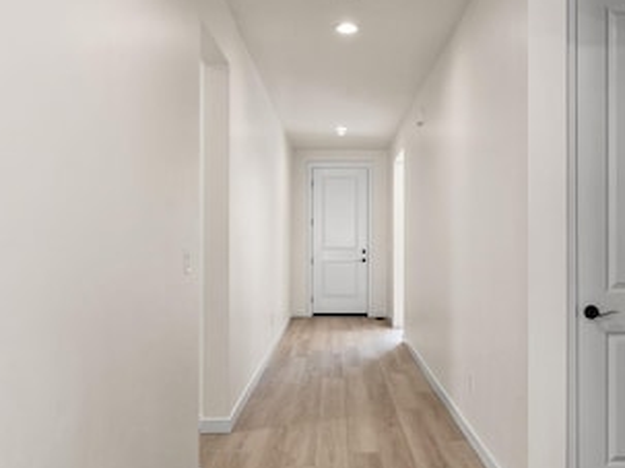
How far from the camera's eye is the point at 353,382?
5.60 meters

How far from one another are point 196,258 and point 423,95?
334cm

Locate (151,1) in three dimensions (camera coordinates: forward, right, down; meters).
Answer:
(2.33, -0.56, -0.81)

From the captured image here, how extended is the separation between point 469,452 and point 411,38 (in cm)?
267

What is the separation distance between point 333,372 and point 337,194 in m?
4.29

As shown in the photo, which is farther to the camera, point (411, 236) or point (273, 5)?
point (411, 236)

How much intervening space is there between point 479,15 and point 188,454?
8.67 feet

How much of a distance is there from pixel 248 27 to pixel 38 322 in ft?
10.6

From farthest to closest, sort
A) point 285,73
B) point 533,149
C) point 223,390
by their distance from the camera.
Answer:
point 285,73 → point 223,390 → point 533,149

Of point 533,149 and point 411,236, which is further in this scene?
point 411,236

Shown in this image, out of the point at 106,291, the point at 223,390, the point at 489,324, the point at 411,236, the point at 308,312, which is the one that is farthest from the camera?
the point at 308,312

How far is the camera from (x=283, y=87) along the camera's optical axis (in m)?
6.02

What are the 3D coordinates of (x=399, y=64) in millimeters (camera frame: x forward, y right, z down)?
(5253, 683, -1334)

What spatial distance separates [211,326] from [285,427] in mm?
792

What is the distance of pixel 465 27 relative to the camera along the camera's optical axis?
4027 mm

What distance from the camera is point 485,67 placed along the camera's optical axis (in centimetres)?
345

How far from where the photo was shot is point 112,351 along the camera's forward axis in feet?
6.47

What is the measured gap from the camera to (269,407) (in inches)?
187

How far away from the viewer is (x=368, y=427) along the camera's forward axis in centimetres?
430

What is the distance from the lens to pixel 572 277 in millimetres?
2764

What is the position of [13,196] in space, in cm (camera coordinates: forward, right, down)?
(136, -59, -8)

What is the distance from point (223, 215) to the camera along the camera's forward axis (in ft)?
13.5

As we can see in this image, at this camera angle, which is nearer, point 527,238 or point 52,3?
point 52,3
